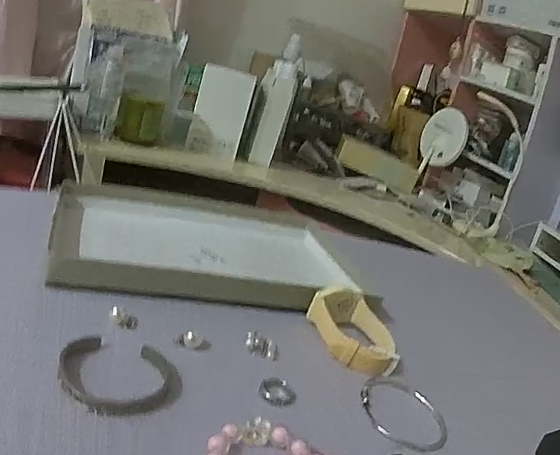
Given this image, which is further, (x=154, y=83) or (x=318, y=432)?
(x=154, y=83)

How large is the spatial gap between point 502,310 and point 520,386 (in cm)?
21.9

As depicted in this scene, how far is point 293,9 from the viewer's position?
1.270m

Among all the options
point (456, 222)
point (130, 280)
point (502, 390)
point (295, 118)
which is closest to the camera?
point (130, 280)

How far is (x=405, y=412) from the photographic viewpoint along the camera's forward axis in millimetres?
320

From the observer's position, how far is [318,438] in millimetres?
265

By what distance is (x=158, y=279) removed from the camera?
0.351 m

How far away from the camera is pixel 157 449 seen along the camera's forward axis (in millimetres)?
215

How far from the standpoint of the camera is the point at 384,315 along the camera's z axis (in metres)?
0.466

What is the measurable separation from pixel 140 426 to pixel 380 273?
40.6cm

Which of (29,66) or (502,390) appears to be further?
(29,66)

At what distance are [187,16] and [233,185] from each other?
1.529 feet

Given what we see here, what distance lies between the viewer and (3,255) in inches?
13.56

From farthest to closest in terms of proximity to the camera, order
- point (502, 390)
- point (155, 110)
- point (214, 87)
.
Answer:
point (214, 87) > point (155, 110) > point (502, 390)

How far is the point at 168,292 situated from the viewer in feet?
1.176

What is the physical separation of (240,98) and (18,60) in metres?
0.528

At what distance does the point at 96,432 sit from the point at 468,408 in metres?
0.294

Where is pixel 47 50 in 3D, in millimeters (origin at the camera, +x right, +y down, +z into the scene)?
(-526, -460, 1010)

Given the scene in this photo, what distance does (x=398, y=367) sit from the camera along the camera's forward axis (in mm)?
379

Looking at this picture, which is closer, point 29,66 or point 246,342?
point 246,342

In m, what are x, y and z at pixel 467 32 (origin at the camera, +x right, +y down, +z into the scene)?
(0.551, -0.572, 1.220)

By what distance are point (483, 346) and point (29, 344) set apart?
0.449 m

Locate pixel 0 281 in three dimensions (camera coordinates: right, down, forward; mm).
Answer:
(-206, 34, 309)
